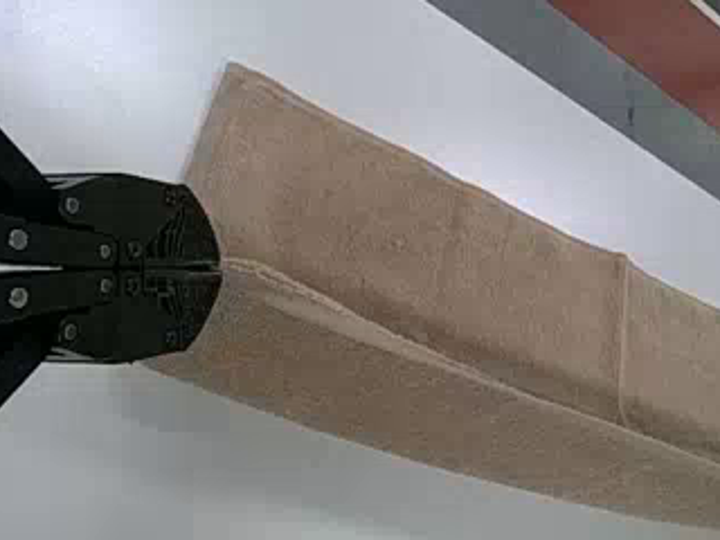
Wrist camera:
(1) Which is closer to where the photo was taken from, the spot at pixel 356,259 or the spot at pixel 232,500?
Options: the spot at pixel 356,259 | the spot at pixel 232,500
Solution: the spot at pixel 232,500
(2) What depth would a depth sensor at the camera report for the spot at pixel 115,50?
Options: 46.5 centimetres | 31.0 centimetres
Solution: 31.0 centimetres
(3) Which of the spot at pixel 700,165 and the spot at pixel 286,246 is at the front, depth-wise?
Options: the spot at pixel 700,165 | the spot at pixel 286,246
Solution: the spot at pixel 286,246
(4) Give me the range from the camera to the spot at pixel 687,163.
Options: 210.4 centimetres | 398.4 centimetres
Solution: 210.4 centimetres
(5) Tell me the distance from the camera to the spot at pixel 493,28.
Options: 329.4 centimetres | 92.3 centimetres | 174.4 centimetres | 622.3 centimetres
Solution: 174.4 centimetres
